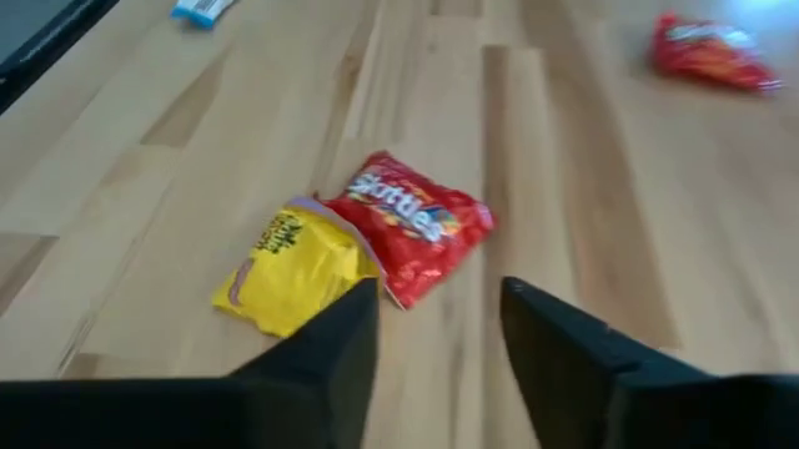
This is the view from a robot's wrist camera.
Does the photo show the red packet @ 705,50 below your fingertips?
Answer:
No.
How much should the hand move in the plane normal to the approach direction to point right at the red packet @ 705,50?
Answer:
It's 19.6 centimetres to the right and 7.1 centimetres up in the gripper's frame.
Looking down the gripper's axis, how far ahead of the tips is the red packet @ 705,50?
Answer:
20.9 centimetres in the pointing direction.
